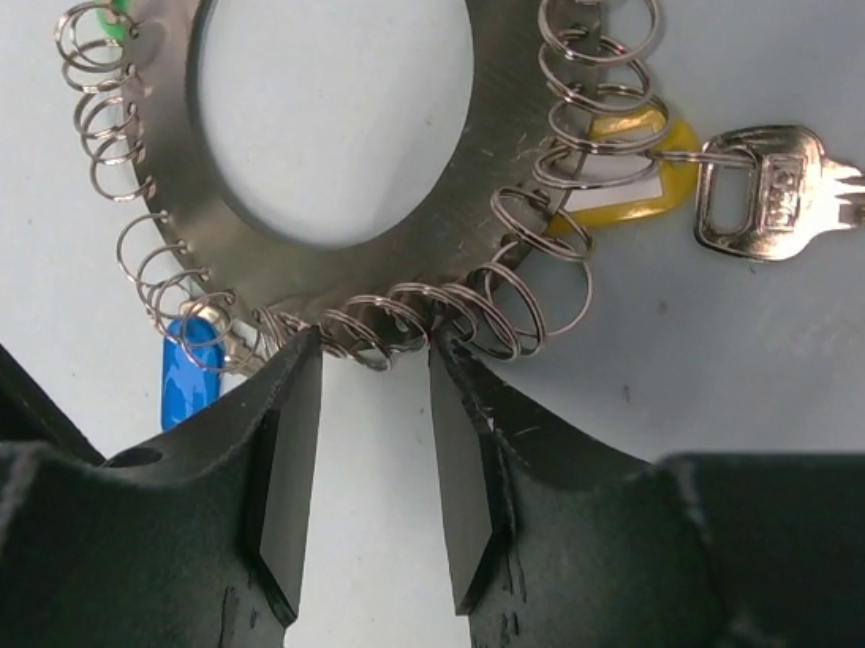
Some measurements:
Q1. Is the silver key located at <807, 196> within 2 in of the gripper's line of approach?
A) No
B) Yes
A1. A

